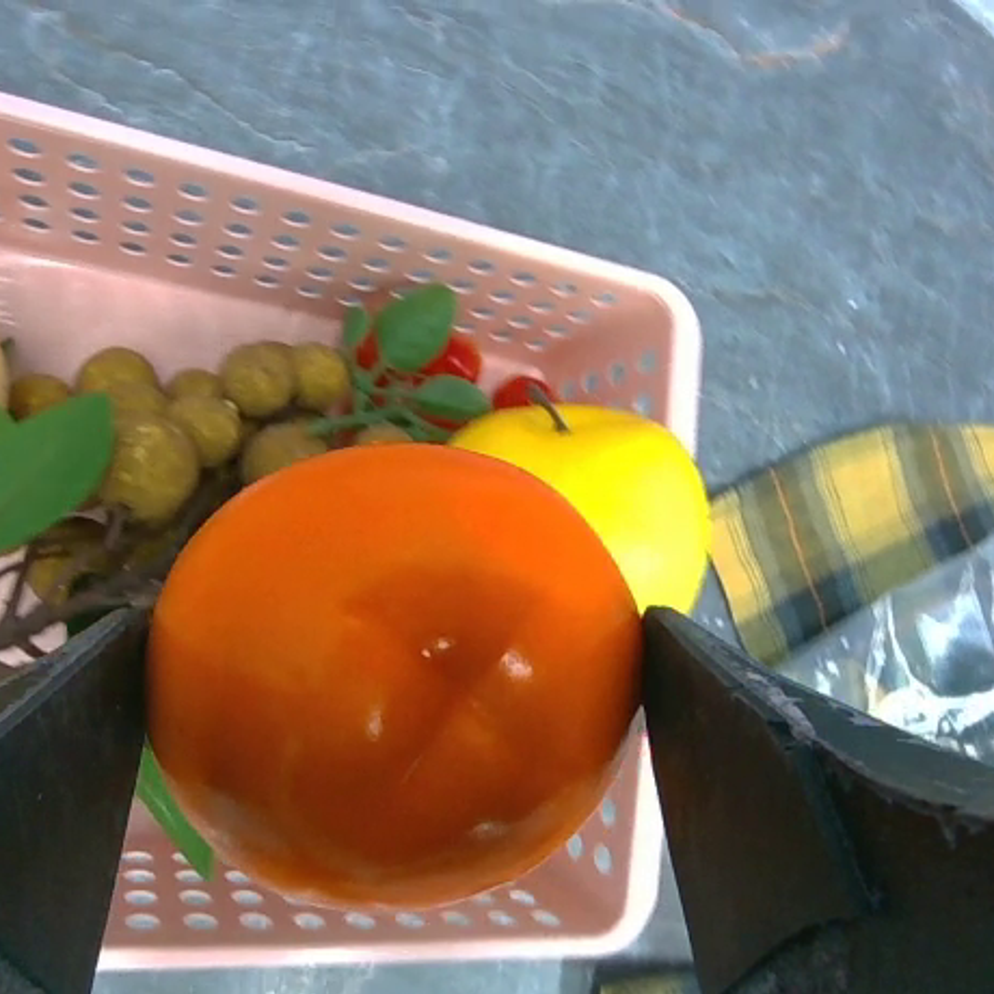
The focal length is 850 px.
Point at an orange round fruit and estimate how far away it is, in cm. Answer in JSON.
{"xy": [398, 627], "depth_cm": 11.7}
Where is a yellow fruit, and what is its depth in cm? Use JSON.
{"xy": [623, 469], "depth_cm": 21.1}
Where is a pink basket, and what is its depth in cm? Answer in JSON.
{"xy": [96, 236], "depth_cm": 26.8}
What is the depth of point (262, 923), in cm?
22.7
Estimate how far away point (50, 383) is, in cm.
25.7
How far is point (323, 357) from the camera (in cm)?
25.2
